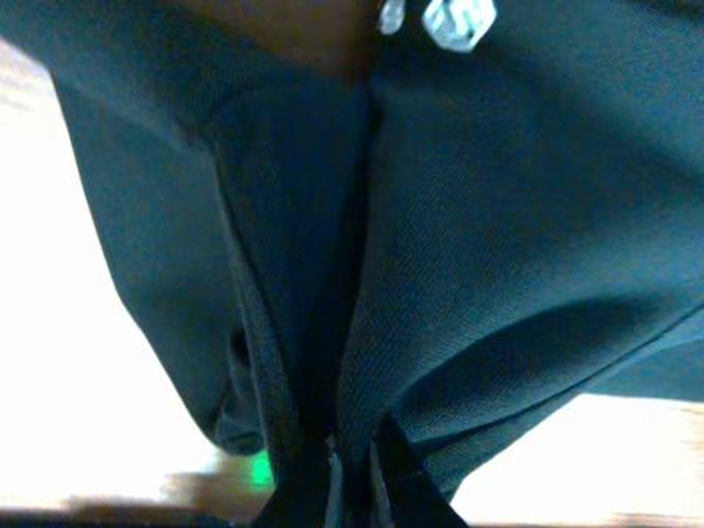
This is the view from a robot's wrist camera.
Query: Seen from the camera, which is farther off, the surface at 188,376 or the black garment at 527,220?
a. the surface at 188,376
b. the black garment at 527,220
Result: a
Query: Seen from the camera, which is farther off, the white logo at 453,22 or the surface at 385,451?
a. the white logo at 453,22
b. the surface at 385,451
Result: a
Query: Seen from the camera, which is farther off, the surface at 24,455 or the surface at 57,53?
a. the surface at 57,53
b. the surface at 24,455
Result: b
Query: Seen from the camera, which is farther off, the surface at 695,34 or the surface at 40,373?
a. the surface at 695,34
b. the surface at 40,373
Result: b
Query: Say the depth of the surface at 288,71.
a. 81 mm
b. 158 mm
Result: b
